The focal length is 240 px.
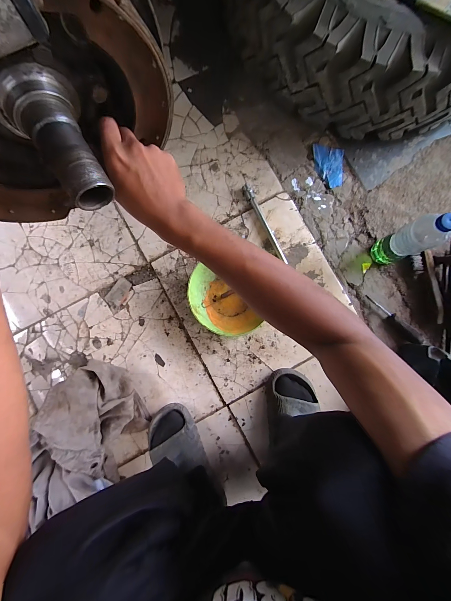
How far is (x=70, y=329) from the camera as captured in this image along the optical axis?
2.033ft

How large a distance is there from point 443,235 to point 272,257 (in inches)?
14.25

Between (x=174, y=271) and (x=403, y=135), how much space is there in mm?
673

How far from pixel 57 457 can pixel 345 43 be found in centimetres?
96.9

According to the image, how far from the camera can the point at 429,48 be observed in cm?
44.2

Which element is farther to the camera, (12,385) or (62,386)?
(62,386)

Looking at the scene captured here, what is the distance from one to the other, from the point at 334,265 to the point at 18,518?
690mm

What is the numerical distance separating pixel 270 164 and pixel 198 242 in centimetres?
48.8

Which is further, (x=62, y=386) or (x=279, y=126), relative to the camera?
(x=279, y=126)

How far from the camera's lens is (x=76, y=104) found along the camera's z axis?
0.840 feet

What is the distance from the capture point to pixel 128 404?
545 mm

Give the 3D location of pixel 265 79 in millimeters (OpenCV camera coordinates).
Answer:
(92, -518, 573)

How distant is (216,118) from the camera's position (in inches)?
25.67

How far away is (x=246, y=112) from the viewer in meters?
0.65

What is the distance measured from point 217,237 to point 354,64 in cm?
47.8

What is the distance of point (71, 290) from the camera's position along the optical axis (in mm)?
623

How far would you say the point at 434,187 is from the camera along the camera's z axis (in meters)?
0.65

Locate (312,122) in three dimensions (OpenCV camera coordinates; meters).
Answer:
(0.228, -0.464, 0.638)

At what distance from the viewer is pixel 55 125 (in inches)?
9.00

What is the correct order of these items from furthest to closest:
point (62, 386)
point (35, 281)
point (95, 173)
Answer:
point (35, 281) → point (62, 386) → point (95, 173)

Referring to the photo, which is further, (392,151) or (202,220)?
(392,151)

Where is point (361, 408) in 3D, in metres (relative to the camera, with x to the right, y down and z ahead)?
(0.118, 0.093, 0.212)

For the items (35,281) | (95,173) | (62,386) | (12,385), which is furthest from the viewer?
(35,281)
